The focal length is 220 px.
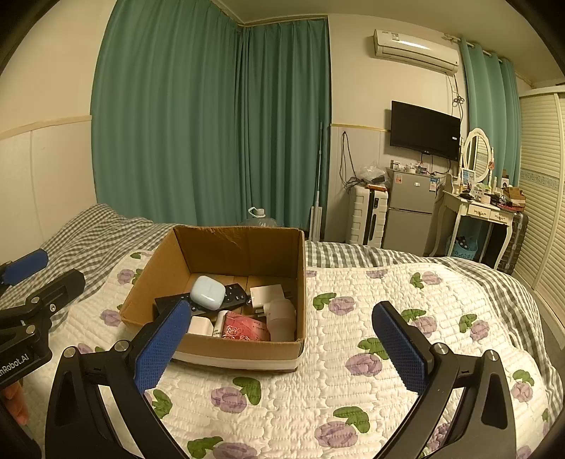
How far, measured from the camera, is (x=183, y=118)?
4.164 ft

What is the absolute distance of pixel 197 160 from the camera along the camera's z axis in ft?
5.04

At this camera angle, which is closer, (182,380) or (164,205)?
(182,380)

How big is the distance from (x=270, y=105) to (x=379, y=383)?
2338 millimetres

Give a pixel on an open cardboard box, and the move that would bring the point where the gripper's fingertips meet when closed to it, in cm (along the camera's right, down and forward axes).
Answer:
(148, 282), offset (-19.2, 2.9, 13.7)

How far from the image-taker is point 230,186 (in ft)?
7.02

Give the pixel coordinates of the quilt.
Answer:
[390,296]

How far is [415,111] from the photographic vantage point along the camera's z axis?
4.803ft

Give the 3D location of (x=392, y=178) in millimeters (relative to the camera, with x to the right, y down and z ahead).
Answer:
(863, -456, 1508)

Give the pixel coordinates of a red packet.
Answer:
[244, 331]

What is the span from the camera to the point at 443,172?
1.61 meters

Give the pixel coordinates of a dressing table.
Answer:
(484, 208)

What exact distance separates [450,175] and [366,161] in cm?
84.7

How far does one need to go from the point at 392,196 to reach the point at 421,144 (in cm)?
67.0

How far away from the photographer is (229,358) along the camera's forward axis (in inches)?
8.60

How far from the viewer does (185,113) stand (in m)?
1.27

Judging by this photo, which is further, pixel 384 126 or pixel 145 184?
pixel 384 126

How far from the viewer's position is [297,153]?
6.782 feet

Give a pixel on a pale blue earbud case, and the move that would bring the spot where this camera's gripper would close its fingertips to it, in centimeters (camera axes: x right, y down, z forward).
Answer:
[207, 292], offset (-10.7, 4.3, 16.4)

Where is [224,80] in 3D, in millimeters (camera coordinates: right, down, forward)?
(-544, -1482, 1619)

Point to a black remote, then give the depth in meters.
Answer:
(233, 295), 0.342 meters

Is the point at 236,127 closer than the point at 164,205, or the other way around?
the point at 164,205

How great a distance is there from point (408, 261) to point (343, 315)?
0.746 ft
